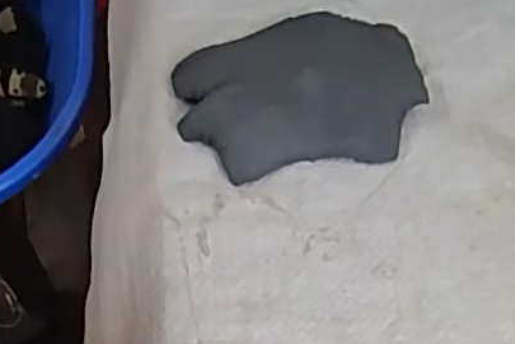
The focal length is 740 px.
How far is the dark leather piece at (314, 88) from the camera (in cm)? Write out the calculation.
Opposite edges: (178, 126), (427, 90)
Actual size ≈ 12.9 cm
Size in the image = √((427 - 178)² + (126 - 90)²) = 252 px
Distance = focal length × actual size / size in the image = 740 × 12.9 / 252 = 37.9 cm
